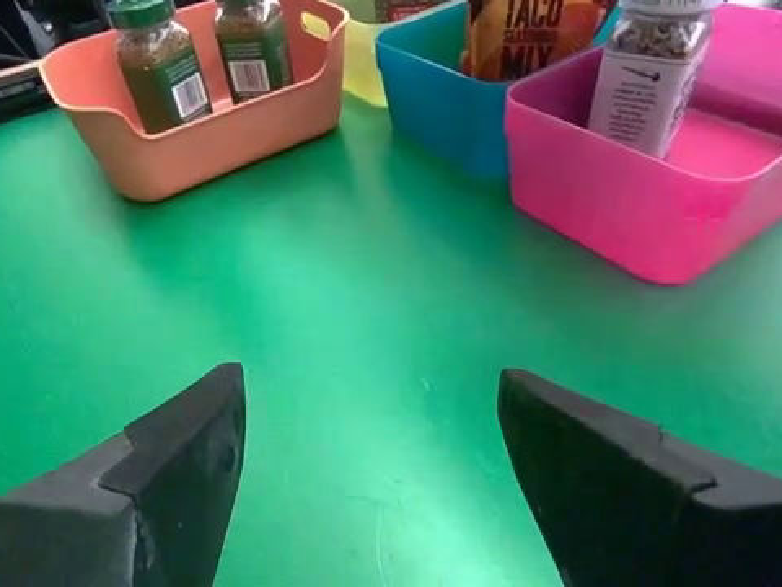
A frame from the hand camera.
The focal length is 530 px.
[INFO] the blue tray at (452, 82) horizontal side vs hand: right
[INFO] horizontal and vertical fingertip correction for the brown-orange packet (cm): 10.8 to the right; 9.4 up
[INFO] the blue tray height off gripper centerline, wrist view (cm): 6.3 up
[INFO] the brown-orange packet distance from lens (cm): 34.1
